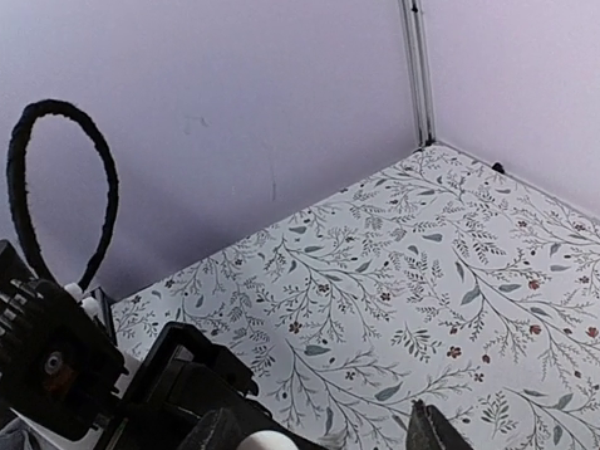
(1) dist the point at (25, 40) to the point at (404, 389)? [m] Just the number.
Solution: 0.684
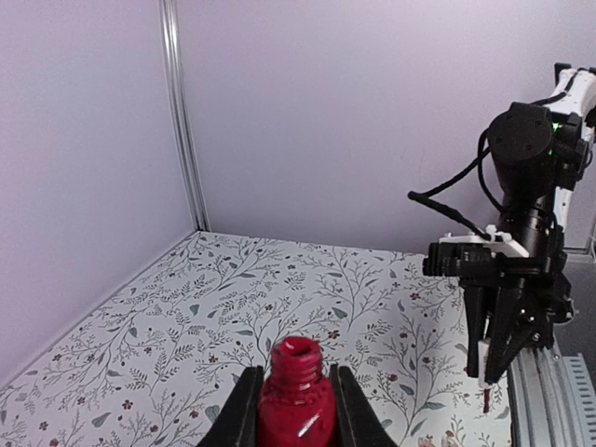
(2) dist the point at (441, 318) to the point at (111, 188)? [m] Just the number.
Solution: 0.674
